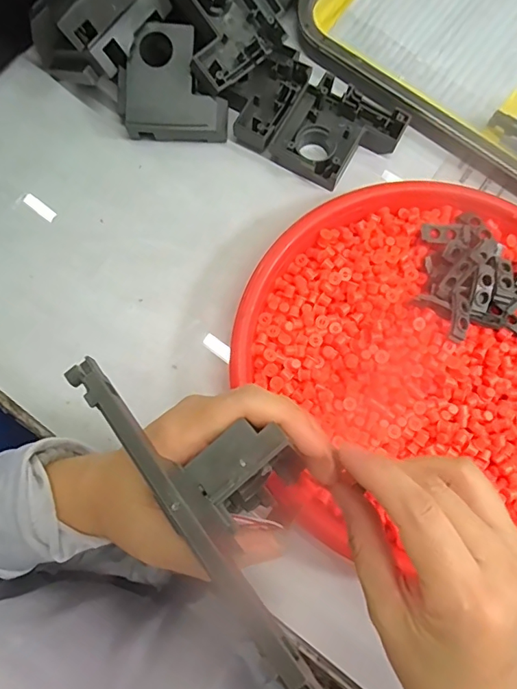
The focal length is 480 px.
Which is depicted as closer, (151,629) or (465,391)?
(151,629)

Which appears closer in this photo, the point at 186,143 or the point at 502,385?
the point at 502,385

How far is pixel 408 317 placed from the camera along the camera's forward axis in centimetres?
32.1

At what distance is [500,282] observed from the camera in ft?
1.047

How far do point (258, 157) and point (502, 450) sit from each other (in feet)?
0.894

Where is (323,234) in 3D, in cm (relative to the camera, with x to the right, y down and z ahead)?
(4.6, -7.7, 33.5)

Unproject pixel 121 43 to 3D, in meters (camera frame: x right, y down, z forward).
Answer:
(-0.097, -0.212, 0.337)

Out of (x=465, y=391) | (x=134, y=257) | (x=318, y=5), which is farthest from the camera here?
(x=318, y=5)

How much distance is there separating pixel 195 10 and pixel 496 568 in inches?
14.89

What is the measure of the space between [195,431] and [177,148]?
0.263m

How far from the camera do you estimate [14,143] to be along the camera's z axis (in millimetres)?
370

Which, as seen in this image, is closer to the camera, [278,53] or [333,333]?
[333,333]

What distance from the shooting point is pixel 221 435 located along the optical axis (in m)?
0.195

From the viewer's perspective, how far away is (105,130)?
0.376 metres

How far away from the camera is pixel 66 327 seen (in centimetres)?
34.2

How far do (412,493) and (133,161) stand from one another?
1.038ft

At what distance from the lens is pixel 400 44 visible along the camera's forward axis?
39.4 cm

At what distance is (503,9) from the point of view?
0.405m

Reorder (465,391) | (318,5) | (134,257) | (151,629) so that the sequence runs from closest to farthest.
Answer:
(151,629), (465,391), (134,257), (318,5)

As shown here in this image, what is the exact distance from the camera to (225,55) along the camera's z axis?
1.214 ft

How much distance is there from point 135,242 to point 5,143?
0.132 metres

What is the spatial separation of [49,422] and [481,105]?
40.9 centimetres

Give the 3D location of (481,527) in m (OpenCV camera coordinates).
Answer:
(0.086, 0.071, 0.184)
